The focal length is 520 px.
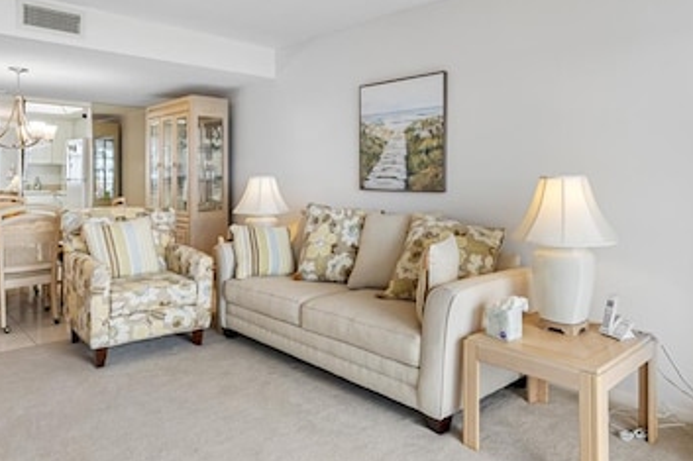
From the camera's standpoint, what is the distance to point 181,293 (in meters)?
3.53

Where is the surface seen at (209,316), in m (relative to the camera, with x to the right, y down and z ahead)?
(-0.94, 0.57, 3.70)

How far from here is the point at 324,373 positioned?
3175 mm

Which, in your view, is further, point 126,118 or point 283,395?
point 126,118

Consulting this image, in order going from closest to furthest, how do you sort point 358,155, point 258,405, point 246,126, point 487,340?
point 487,340
point 258,405
point 358,155
point 246,126

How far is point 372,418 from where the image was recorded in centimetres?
260

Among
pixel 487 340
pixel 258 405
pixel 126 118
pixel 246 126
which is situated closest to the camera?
pixel 487 340

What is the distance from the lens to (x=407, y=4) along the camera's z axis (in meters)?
3.49

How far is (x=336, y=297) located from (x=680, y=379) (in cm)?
178

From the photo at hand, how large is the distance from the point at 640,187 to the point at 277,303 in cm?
212

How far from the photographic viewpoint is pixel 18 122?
4422 mm

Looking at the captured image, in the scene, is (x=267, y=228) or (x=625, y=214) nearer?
(x=625, y=214)

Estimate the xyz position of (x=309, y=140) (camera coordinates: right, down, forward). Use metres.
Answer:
(-0.32, -0.81, 4.54)

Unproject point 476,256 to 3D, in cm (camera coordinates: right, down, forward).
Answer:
(72, 13, 287)

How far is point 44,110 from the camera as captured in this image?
658cm

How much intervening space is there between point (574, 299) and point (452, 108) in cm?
156

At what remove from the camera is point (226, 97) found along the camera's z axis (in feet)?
18.4

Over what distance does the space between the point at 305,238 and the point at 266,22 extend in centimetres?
169

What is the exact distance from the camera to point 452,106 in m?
3.36

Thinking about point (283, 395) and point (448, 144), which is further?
point (448, 144)

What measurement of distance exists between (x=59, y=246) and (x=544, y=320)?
3.71 meters

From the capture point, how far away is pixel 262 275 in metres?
3.78

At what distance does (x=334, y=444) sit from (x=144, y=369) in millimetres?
1464
